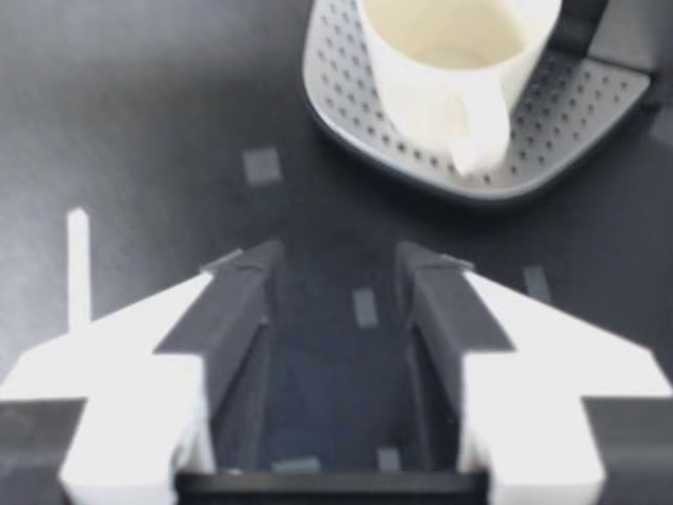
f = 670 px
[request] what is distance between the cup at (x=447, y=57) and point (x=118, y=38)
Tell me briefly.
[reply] I'd say 8.0 inches.
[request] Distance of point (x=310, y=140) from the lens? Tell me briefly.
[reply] 14.9 inches from the camera.
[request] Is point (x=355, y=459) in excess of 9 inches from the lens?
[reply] yep
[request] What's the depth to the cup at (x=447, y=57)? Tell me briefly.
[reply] Depth: 13.6 inches.
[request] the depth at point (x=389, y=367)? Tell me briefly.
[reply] About 13.3 inches.
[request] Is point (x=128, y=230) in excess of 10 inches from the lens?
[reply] yep
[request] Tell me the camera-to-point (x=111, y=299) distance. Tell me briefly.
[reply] Approximately 14.3 inches.
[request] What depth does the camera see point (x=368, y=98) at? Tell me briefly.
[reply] Estimated at 13.6 inches.
